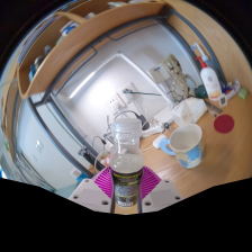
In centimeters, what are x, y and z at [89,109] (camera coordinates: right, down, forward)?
(-27.8, -11.8, 69.3)

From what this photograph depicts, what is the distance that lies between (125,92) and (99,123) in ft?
0.974

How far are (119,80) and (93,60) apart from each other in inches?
9.79

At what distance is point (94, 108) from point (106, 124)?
0.146m

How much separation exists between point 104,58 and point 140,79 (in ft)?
0.982

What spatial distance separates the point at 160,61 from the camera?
0.559 metres

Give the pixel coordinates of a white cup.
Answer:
(185,142)

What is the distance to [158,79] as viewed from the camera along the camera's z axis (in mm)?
605

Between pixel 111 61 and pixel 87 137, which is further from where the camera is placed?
pixel 87 137

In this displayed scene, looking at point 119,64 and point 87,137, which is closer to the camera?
point 119,64

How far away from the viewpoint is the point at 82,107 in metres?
0.684

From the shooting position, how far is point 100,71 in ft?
1.948

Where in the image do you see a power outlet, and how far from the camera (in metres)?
[118,107], 0.693 metres

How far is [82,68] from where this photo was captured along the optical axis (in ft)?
1.857

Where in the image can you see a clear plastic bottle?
(125,152)

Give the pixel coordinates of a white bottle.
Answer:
(210, 81)

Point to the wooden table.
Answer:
(158, 169)

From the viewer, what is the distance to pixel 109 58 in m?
0.554

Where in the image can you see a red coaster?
(224, 124)

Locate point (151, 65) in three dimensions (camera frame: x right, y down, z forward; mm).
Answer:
(172, -415, 577)

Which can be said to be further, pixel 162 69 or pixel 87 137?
pixel 87 137

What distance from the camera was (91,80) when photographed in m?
0.615

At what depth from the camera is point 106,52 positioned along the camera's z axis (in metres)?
0.531
